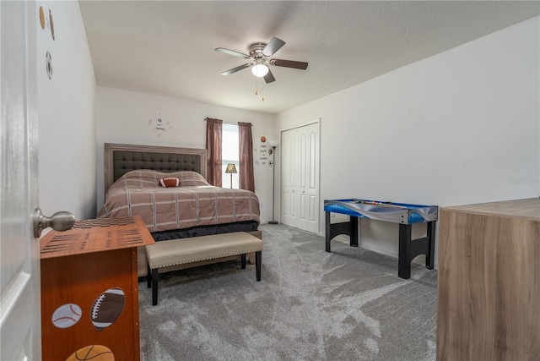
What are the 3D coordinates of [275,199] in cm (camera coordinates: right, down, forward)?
(12, 44, 566)

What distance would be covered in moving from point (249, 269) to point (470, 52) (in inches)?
129

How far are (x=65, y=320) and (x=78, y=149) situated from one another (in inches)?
64.1

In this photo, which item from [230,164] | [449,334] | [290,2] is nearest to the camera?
[449,334]

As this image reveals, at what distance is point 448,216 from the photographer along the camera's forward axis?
1.04m

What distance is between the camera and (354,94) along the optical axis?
12.7ft

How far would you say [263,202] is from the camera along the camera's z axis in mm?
5609

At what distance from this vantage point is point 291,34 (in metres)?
2.49

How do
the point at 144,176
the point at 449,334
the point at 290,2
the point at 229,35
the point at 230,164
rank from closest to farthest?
1. the point at 449,334
2. the point at 290,2
3. the point at 229,35
4. the point at 144,176
5. the point at 230,164

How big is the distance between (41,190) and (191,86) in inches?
125

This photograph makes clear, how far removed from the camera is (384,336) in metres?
1.69

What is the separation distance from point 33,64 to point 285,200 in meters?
4.98

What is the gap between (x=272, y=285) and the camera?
2.45 m

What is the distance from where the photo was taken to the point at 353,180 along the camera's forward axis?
3.91m

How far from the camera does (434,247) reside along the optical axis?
2934 mm

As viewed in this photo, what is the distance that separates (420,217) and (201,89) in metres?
3.56

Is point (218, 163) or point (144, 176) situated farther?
point (218, 163)

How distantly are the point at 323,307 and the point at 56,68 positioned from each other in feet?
8.00

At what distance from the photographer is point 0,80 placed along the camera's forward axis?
0.38 metres

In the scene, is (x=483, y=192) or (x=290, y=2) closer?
(x=290, y=2)

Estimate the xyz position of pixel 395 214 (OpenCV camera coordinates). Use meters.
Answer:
(1.34, 0.36, 2.69)

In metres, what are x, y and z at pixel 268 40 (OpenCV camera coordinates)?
(-0.01, -1.44, 2.59)
